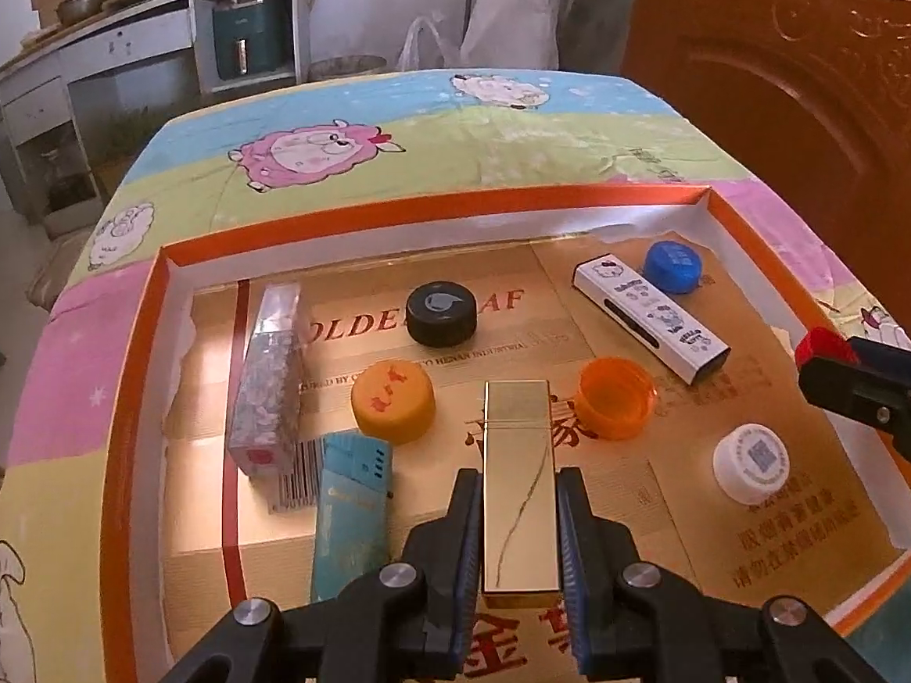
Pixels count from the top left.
Edge to edge, how wide is the gold box in centimeters? 1.7
Camera-to-orange tray range in centimeters? 13.0
What distance separates the door from the camera in centimeters? 36.4
How far is the gold box from where the picture was taken in centimeters? 11.2
